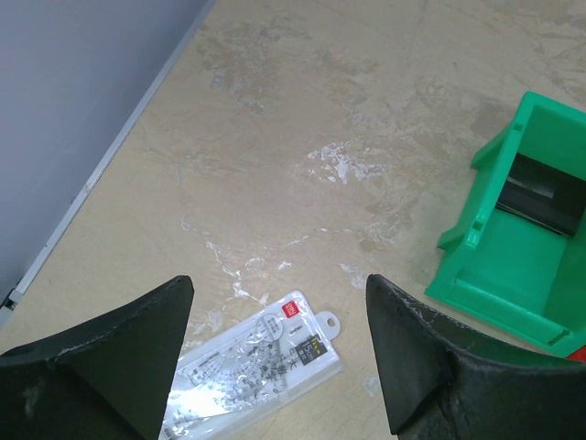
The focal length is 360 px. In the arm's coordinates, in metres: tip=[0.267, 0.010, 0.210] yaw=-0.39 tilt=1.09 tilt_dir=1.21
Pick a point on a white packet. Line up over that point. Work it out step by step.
White packet: at (253, 368)
Going straight down, the gripper lands at: (297, 302)
Error right in the image ≈ -0.041 m
Error up in the image ≈ -0.059 m
Image right, in the arm's axes = (cos(yaw), sin(yaw)) = (cos(-0.39), sin(-0.39)) = (0.925, -0.380)
Image up, in the arm's axes = (-sin(yaw), cos(yaw)) = (0.380, 0.925)
Move = error right × image right + error up × image up = -0.041 × (0.925, -0.380) + (-0.059) × (0.380, 0.925) = (-0.060, -0.039) m
Goal = tip + move = (0.267, 0.010) + (-0.060, -0.039) = (0.207, -0.029) m
Length of the move = √((-0.060)² + (-0.039)²) = 0.072 m
Already lined up (within 0.02 m)? 0.072 ≥ 0.02, so no
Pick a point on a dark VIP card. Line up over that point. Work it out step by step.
Dark VIP card: at (309, 348)
Going straight down, the gripper lands at: (297, 302)
Error right in the image ≈ 0.010 m
Error up in the image ≈ -0.041 m
Image right, in the arm's axes = (cos(yaw), sin(yaw)) = (cos(-0.39), sin(-0.39)) = (0.925, -0.380)
Image up, in the arm's axes = (-sin(yaw), cos(yaw)) = (0.380, 0.925)
Move = error right × image right + error up × image up = 0.010 × (0.925, -0.380) + (-0.041) × (0.380, 0.925) = (-0.006, -0.042) m
Goal = tip + move = (0.267, 0.010) + (-0.006, -0.042) = (0.261, -0.032) m
Length of the move = √((-0.006)² + (-0.042)²) = 0.042 m
Already lined up (within 0.02 m)? 0.042 ≥ 0.02, so no
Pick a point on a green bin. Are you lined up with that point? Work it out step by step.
Green bin: at (511, 270)
Going straight down, the gripper lands at: (297, 302)
Error right in the image ≈ 0.201 m
Error up in the image ≈ 0.027 m
Image right, in the arm's axes = (cos(yaw), sin(yaw)) = (cos(-0.39), sin(-0.39)) = (0.925, -0.380)
Image up, in the arm's axes = (-sin(yaw), cos(yaw)) = (0.380, 0.925)
Move = error right × image right + error up × image up = 0.201 × (0.925, -0.380) + 0.027 × (0.380, 0.925) = (0.196, -0.051) m
Goal = tip + move = (0.267, 0.010) + (0.196, -0.051) = (0.463, -0.041) m
Length of the move = √(0.196² + (-0.051)²) = 0.203 m
Lined up (within 0.02 m)? 0.203 ≥ 0.02, so no
